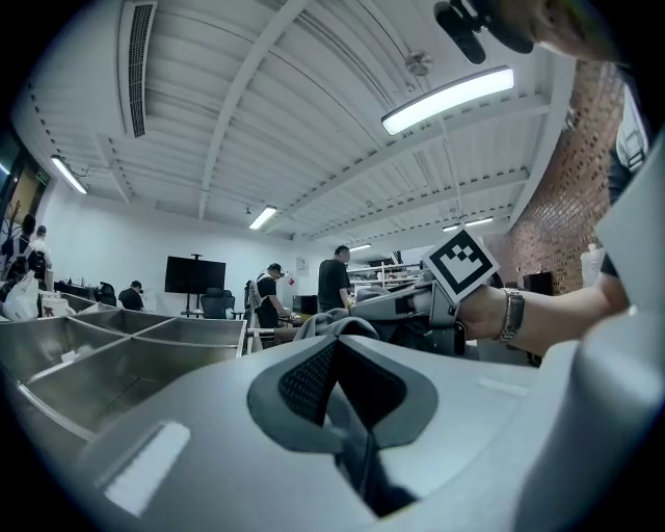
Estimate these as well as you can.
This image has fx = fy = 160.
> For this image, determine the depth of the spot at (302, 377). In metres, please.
about 0.067 m
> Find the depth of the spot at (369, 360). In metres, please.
about 0.070 m
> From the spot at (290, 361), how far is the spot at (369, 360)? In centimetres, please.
about 3.9 cm
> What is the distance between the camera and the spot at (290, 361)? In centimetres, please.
about 6.7 cm
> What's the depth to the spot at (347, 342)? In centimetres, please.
about 9.0 cm
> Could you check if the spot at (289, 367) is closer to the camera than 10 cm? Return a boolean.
true
